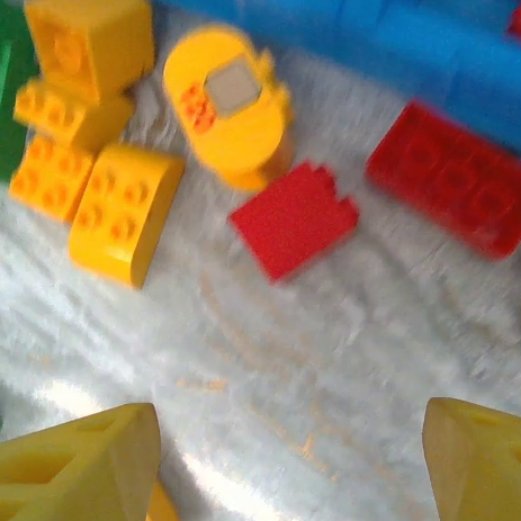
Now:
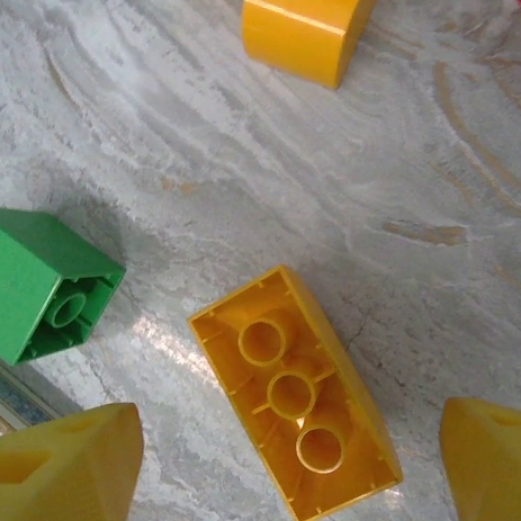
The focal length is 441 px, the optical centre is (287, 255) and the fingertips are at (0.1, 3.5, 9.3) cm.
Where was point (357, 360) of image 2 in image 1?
[165, 478]
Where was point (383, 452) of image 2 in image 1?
out of view
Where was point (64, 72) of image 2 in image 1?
out of view
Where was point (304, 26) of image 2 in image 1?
[107, 256]
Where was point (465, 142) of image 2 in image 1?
[223, 322]
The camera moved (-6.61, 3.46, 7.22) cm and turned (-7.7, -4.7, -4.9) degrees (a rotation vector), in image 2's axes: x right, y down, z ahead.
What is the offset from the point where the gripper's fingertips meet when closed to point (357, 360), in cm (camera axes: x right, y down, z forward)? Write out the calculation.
Match in image 1: (165, 478)
Lens distortion: small
Without the rotation = (165, 478) rotated by (7.7, 4.7, 4.9) degrees = (194, 396)
Shift in x = 194 - 357 = -163 px
Pixels from centre = 194 - 287 = -93 px
Depth = (focal length * move right - pixels from centre * move ahead) / shift = (441 * (-6.61) - (-93) * 7.22) / (-163) = (-2915.01 - (-671.46)) / (-163) = -2243.55 / (-163) = 13.8 cm
Right of the camera = (x - centre x) * depth / focal length = (357 - 287) * 13.8 / 441 = 2.2 cm
Down from the camera = (y - centre y) * depth / focal length = (360 - 255) * 13.8 / 441 = 3.3 cm
From the fingertips = (right, down, depth) - fingertips = (2.2, 3.3, 13.8) - (0.1, 3.5, 9.3) = (2.1, -0.2, 4.5) cm
Would closing now pinch that exact spot? no
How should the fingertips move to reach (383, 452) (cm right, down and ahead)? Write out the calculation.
Match in image 1: out of view, so can't triangulate
Estimated depth: about 11.1 cm
Right of the camera = (x - centre x) * depth / focal length = (383 - 287) * 11.1 / 441 = 2.4 cm
Down from the camera = (y - centre y) * depth / focal length = (452 - 255) * 11.1 / 441 = 5.0 cm
From the fingertips = (right, down, depth) - fingertips = (2.4, 5.0, 11.1) - (0.1, 3.5, 9.3) = (2.3, 1.5, 1.8) cm
Would closing now pinch that exact spot? no
